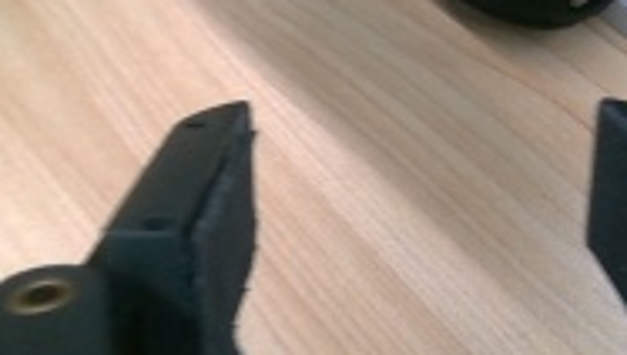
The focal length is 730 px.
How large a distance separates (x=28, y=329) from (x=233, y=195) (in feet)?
0.09

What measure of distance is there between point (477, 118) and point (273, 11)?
72mm

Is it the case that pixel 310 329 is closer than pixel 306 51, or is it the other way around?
pixel 310 329

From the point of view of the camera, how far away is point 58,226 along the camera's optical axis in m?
0.21

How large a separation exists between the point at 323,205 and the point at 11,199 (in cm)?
8.9

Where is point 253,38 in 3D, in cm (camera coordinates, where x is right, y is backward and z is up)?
(-1.8, -22.5, 4.3)

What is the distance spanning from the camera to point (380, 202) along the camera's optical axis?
0.20 meters

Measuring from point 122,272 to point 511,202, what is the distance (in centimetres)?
14.7

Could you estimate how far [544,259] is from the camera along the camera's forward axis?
0.639ft

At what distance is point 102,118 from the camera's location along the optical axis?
220mm

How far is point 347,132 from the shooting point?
212 mm

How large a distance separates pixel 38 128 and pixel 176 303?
0.539ft

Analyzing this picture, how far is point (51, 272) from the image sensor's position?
71 mm

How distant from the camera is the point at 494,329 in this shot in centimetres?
19.0

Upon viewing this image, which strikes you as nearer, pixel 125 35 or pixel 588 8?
pixel 588 8

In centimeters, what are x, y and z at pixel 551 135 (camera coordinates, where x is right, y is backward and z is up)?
(6.9, -20.6, 1.2)

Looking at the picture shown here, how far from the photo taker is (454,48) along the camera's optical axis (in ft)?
0.71

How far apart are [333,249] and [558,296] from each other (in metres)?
0.06

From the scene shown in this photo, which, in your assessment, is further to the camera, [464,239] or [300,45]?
[300,45]

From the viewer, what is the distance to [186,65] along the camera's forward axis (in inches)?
8.79

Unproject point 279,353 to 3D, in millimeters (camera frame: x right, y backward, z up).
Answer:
(-8, -193, -45)
